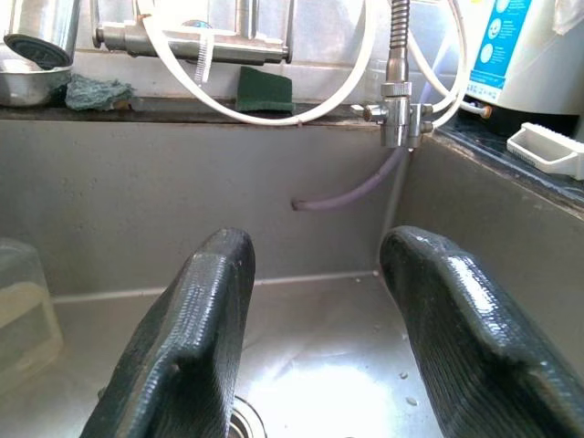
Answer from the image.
How far back from the lens is point (441, 305)? Round it. 0.07 meters
How far back from the lens is point (278, 223)? Round it. 0.44 meters
Need depth of point (168, 208) from the camera. Round it. 0.40 meters
Which has the lower depth value, point (470, 289) or point (302, 295)? point (470, 289)
i need the depth for point (104, 163)
Round it. 0.36 meters
I want to know how far point (486, 138) is from the camera. Round it. 0.37 meters
How far does point (278, 223) sit from point (168, 208)? Round it. 0.13 meters
